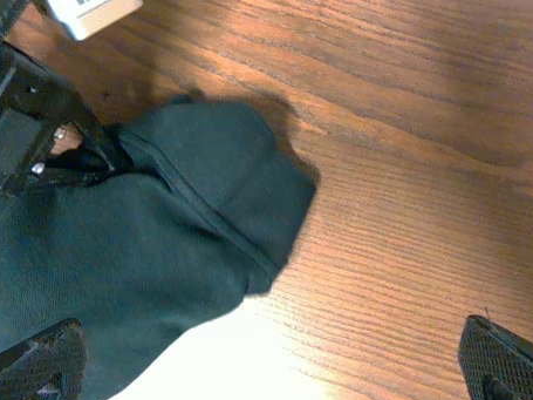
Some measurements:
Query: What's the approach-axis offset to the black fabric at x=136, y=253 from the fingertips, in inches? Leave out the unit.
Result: 5.2
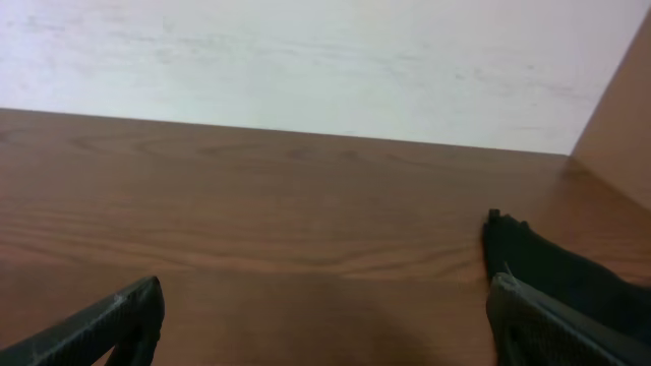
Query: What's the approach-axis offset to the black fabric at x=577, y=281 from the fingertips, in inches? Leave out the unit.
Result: 8.1
